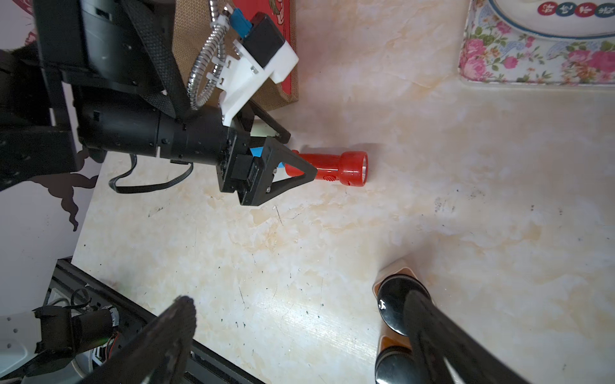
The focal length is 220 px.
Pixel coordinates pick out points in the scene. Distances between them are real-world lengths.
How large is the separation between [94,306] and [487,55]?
32.94 inches

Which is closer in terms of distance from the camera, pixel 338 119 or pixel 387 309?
pixel 387 309

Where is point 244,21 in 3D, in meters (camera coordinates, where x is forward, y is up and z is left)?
(0.176, 0.125, 0.045)

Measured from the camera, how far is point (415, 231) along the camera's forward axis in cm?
28.0

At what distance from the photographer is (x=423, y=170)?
291 mm

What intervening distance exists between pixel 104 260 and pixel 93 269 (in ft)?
0.145

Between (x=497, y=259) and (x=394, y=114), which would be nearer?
(x=497, y=259)

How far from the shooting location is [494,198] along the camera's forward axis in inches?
10.07

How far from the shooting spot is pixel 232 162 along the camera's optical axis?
20.5cm

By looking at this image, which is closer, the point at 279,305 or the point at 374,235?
the point at 374,235

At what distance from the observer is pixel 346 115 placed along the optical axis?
35.1cm

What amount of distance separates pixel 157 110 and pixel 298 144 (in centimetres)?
22.3

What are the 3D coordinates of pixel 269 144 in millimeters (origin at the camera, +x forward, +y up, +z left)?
(198, 34, 28)

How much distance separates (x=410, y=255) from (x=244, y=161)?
233mm

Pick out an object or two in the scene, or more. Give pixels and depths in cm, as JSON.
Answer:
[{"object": "red flashlight", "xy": [332, 165], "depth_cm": 30.4}]

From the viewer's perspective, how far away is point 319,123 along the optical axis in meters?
0.367

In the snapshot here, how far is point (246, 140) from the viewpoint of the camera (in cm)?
20.2

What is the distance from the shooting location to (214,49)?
0.170 m
